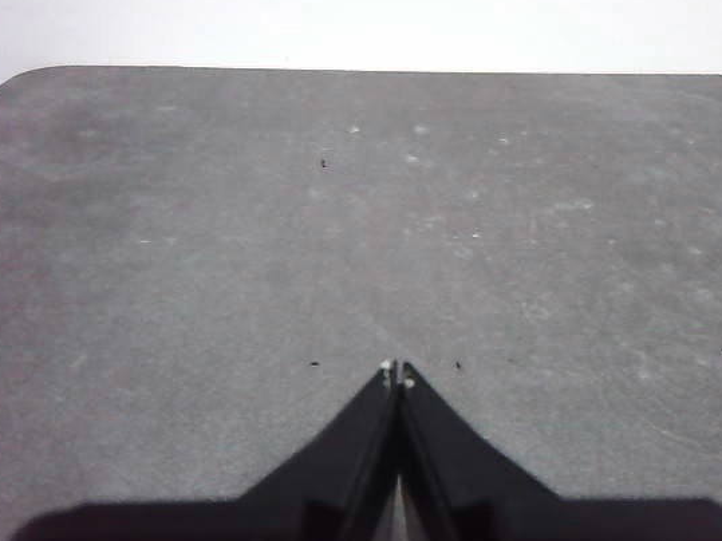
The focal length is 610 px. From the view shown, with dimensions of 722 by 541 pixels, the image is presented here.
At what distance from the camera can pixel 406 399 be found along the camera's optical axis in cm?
11.1

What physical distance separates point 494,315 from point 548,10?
496 mm

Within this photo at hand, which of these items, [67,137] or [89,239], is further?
[67,137]

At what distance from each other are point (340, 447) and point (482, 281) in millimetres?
288

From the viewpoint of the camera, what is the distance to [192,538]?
0.055 meters

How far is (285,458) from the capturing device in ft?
0.856

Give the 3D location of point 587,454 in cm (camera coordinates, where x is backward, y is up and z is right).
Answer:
(-26.2, -8.0, 9.8)

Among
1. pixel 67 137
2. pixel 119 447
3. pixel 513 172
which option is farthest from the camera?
pixel 67 137

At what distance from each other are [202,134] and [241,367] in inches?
12.15

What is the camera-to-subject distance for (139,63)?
28.22 inches

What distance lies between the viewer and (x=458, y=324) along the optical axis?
1.097ft

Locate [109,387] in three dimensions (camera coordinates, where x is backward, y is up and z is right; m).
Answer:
(-0.295, -0.055, -0.117)

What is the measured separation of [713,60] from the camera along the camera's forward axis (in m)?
0.725

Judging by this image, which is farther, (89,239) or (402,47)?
(402,47)

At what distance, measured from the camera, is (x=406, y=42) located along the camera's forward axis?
0.706 metres

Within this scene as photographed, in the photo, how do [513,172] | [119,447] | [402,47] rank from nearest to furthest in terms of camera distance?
[119,447]
[513,172]
[402,47]

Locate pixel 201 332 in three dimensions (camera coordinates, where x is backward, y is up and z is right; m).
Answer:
(-0.327, -0.033, -0.084)

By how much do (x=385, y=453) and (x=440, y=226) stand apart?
326 mm

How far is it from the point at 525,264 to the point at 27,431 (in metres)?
0.283

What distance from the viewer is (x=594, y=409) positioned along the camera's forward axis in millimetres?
284

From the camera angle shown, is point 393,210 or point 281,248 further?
point 393,210

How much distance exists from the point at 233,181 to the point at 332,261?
136 millimetres

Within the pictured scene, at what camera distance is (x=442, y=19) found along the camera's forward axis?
2.273 feet
